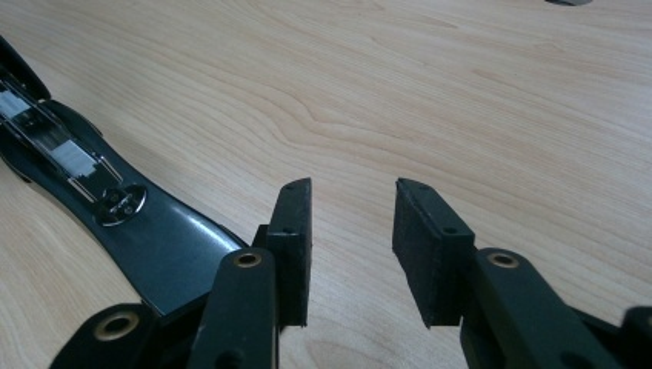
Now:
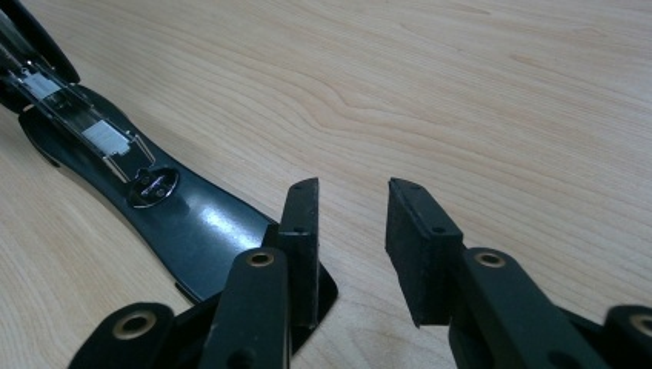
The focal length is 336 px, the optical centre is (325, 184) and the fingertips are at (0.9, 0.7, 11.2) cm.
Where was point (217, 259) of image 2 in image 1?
[184, 274]
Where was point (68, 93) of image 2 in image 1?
[37, 111]
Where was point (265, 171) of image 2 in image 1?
[233, 186]
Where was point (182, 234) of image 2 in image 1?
[149, 251]
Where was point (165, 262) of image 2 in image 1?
[131, 279]
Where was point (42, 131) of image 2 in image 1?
[12, 147]
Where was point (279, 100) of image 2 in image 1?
[249, 115]
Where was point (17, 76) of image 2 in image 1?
out of view
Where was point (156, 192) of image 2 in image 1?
[124, 210]
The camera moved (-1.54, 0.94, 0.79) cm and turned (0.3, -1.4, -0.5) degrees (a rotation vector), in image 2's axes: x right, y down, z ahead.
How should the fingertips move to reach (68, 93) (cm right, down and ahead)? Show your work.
Same point in image 1: (37, 111)
Lens distortion: small
Without the rotation = (37, 111) rotated by (-0.3, 1.4, 0.5) degrees = (52, 112)
Parallax in y = 112 − 93 = 19 px
Pixels from centre = 112 − 184 = -72 px
Depth = (focal length × move down − pixels from centre × move ahead) ÷ parallax = (336 × 0.94 − (-72) × 0.79) ÷ 19 = (315.84 − (-56.88)) ÷ 19 = 372.72 ÷ 19 = 19.6 cm
Right of the camera ≈ -15.2 cm
Down from the camera ≈ -5.4 cm
Offset = (right, down, depth) − fingertips = (-15.2, -5.4, 19.6) − (0.9, 0.7, 11.2) = (-16.1, -6.1, 8.4) cm
Between the fingers? no
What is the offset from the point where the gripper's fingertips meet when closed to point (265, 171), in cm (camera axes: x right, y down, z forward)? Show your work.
Same point in image 1: (233, 186)
Lens distortion: small
Without the rotation = (233, 186) rotated by (-0.3, 1.4, 0.5) degrees = (242, 187)
Parallax in x = 242 − 265 = -23 px
Pixels from centre = 242 − 325 = -83 px
Depth = (focal length × move right − pixels from centre × move ahead) ÷ parallax = (336 × (-1.54) − (-83) × 0.79) ÷ (-23) = (-517.44 − (-65.57)) ÷ (-23) = -451.87 ÷ (-23) = 19.6 cm
Right of the camera = (x − centre x) × depth ÷ focal length = (265 − 325) × 19.6 ÷ 336 = -3.5 cm
Down from the camera = (y − centre y) × depth ÷ focal length = (171 − 184) × 19.6 ÷ 336 = -0.8 cm
Offset = (right, down, depth) − fingertips = (-3.5, -0.8, 19.6) − (0.9, 0.7, 11.2) = (-4.4, -1.5, 8.4) cm
Between the fingers? no
